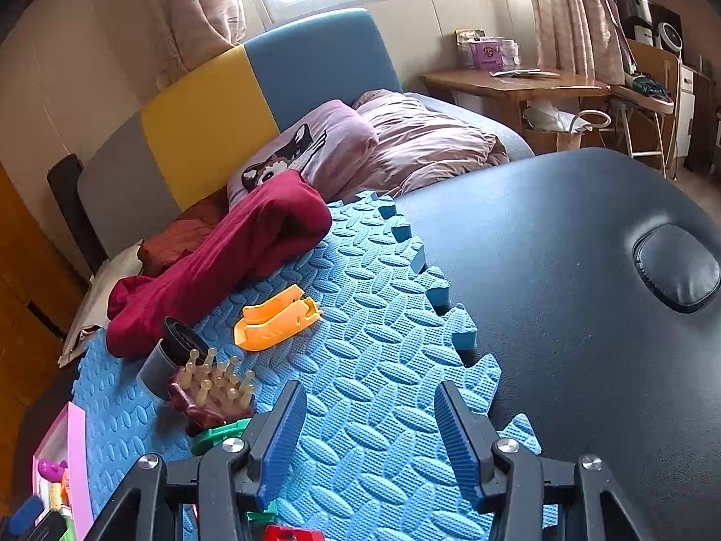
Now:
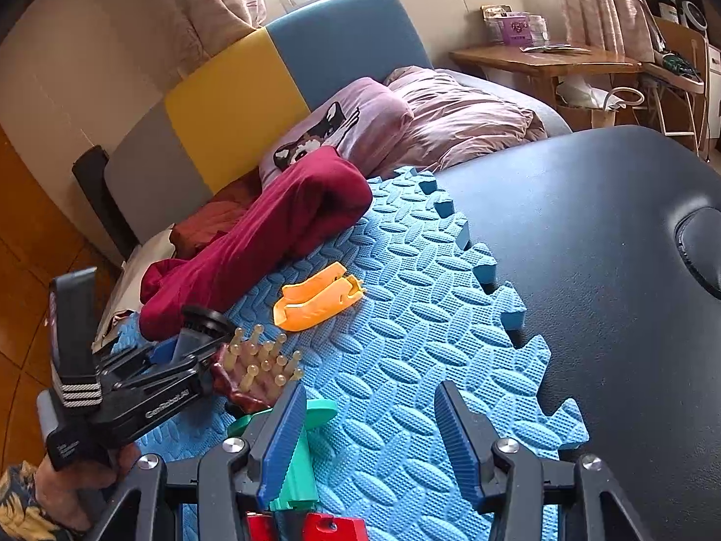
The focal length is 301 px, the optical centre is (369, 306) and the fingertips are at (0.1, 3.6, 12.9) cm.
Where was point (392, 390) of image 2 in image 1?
[346, 408]
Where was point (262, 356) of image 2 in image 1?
[216, 375]
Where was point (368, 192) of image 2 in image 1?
[328, 216]
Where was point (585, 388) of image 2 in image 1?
[536, 404]
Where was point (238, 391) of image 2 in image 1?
[194, 407]
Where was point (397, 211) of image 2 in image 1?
[356, 236]
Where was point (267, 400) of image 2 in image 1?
[222, 414]
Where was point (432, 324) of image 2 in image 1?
[385, 345]
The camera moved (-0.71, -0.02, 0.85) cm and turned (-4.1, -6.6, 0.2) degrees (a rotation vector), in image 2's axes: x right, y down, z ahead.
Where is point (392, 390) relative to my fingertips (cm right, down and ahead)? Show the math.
In image 1: (346, 408)
Lens distortion: too large to triangulate
Estimated depth ≈ 18.1 cm
Right of the camera = (x − centre x) × depth ÷ focal length = (392 − 369) × 18.1 ÷ 301 = 1.4 cm
Down from the camera = (y − centre y) × depth ÷ focal length = (390 − 306) × 18.1 ÷ 301 = 5.1 cm
Offset = (right, down, depth) − fingertips = (1.4, 5.1, 18.1) − (0.1, 3.6, 12.9) = (1.3, 1.5, 5.2) cm
Between the fingers? no
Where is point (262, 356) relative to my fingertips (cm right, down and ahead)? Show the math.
In image 1: (216, 375)
Lens distortion: too large to triangulate
Estimated depth ≈ 18.6 cm
Right of the camera ≈ -7.0 cm
Down from the camera ≈ 3.3 cm
Offset = (right, down, depth) − fingertips = (-7.0, 3.3, 18.6) − (0.1, 3.6, 12.9) = (-7.1, -0.3, 5.7) cm
Between the fingers? no
